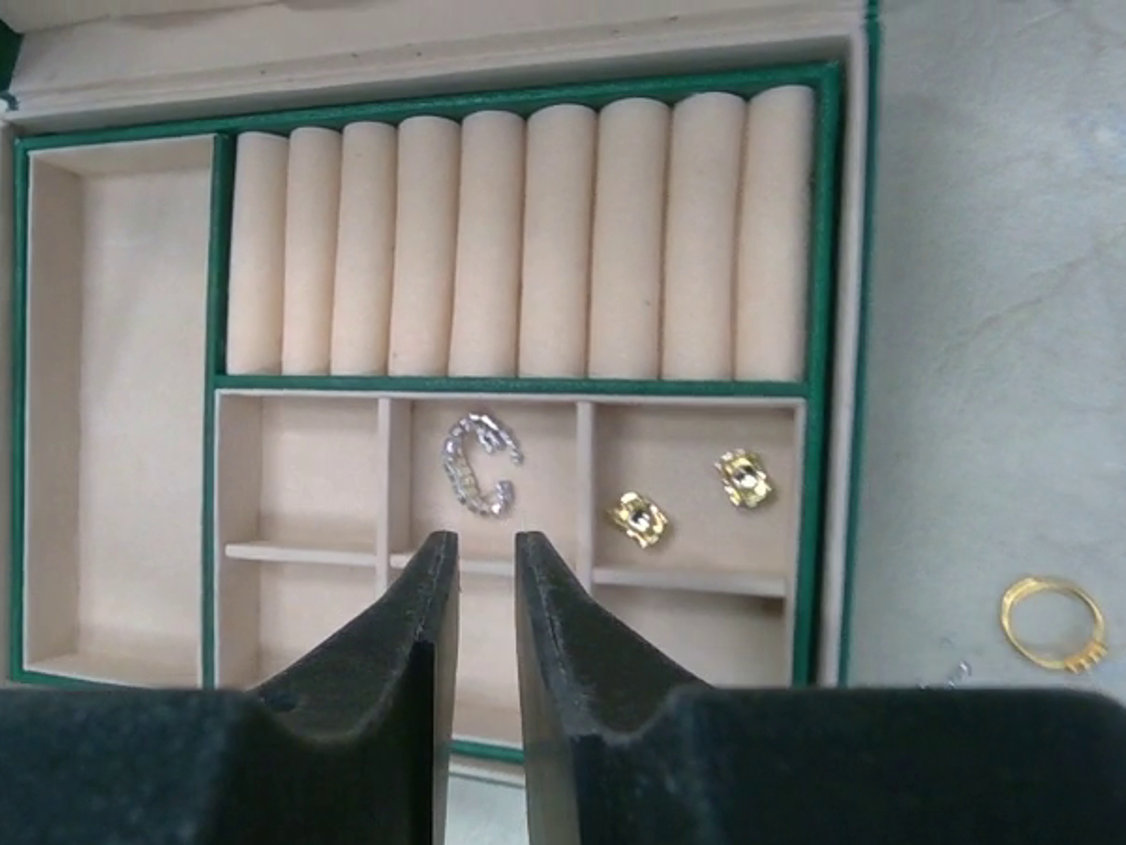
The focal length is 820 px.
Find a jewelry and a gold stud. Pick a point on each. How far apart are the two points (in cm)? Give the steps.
Jewelry: pixel (1038, 583), depth ≈ 20.6 cm
Gold stud: pixel (635, 515), depth ≈ 19.3 cm
Gap across the image ≈ 10.7 cm
Depth gap = 20.6 − 19.3 = 1.3 cm
Total distance = √(gap across the image² + depth gap²) = √(10.7² + 1.3²) = 10.8 cm
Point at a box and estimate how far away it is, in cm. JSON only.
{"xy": [222, 498], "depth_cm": 21.1}
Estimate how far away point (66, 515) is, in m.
0.24
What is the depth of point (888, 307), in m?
0.21
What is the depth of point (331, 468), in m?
0.22
